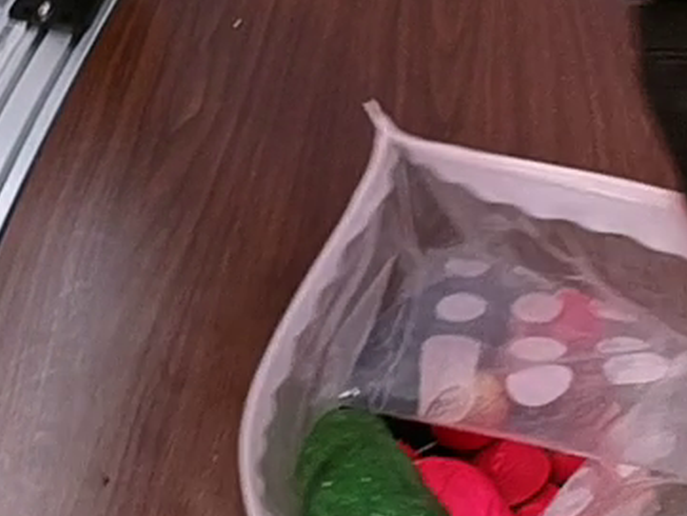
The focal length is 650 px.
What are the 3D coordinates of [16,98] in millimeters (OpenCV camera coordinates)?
(-234, -116, 414)

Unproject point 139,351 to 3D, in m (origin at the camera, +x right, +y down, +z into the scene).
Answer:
(-0.117, 0.054, 0.358)

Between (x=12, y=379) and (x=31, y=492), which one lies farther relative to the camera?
(x=12, y=379)

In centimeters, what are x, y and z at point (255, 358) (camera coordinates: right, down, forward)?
(-5.0, 5.9, 37.0)

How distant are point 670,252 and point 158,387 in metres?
0.290

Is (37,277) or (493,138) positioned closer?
(37,277)

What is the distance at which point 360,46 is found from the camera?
0.492 meters

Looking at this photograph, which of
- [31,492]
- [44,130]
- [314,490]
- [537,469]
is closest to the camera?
[314,490]

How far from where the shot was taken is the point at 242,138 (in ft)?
1.424

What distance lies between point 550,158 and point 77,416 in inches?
14.96

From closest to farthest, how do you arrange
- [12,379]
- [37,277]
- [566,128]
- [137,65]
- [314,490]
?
[314,490] → [12,379] → [37,277] → [137,65] → [566,128]

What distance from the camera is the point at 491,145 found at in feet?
1.552

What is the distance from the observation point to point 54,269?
36.8cm

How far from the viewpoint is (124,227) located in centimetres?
38.9

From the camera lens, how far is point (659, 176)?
499 mm

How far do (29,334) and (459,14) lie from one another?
0.429m

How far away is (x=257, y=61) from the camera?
46.7 cm

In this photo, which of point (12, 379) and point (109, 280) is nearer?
point (12, 379)

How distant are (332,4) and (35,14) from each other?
0.792 ft

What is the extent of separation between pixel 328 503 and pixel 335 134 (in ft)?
1.096

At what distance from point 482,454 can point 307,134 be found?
0.840 feet

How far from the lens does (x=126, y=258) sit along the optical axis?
38.0cm

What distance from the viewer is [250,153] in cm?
43.0
